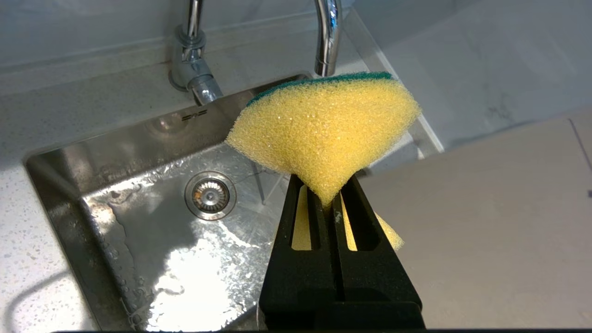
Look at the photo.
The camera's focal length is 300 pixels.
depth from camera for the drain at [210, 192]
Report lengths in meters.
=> It's 0.661 meters away.
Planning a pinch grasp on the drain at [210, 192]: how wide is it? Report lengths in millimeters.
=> I'd say 107 millimeters.
